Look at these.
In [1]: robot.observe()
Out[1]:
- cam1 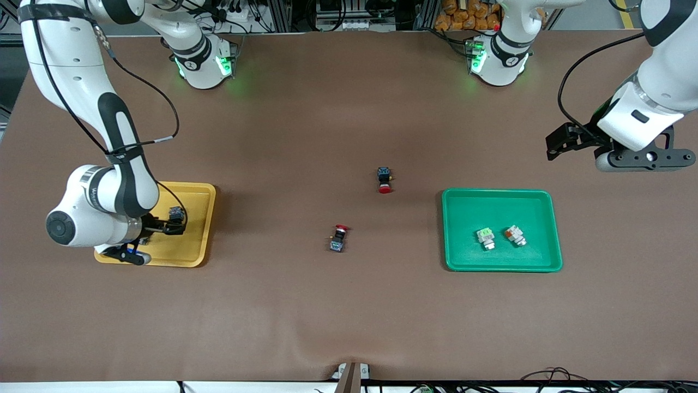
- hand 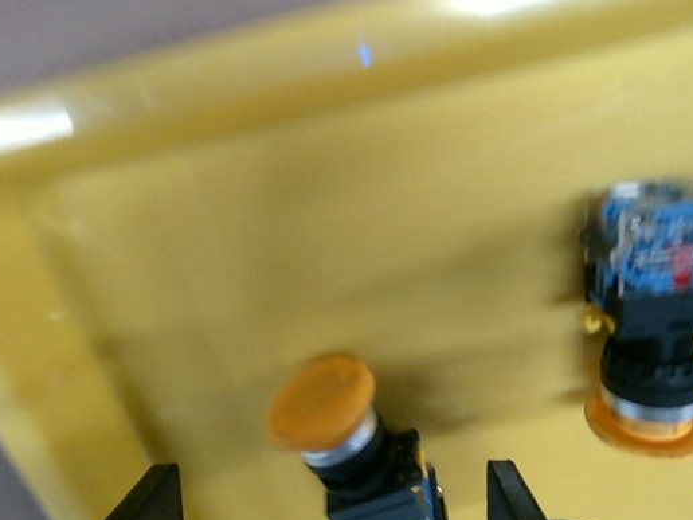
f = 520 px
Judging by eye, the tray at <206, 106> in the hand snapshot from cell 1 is 5.2 inches from the camera.
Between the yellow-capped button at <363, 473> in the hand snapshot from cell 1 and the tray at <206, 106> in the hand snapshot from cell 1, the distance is 4.7 inches.
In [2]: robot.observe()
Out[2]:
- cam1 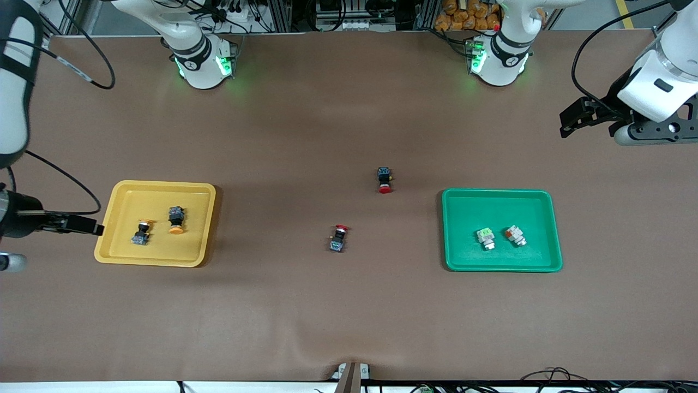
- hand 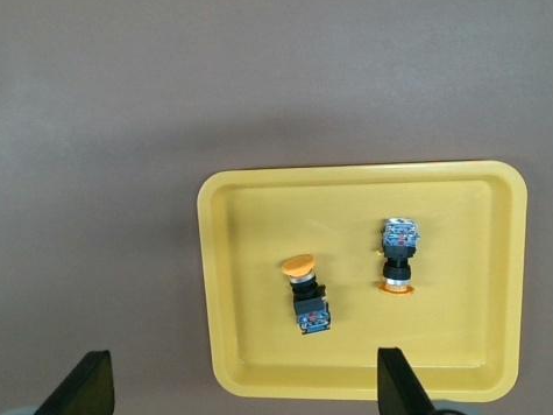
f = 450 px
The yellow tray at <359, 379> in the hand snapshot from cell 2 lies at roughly 20.3 inches from the camera.
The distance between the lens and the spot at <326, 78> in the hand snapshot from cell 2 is 18.1 inches.
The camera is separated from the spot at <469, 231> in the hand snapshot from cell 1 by 6.3 inches.
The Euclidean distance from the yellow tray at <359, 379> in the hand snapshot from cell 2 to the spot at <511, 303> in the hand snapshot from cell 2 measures 7.2 inches.
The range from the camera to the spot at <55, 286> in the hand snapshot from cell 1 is 6.9 inches.
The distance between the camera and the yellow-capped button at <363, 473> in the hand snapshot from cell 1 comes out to 6.5 inches.
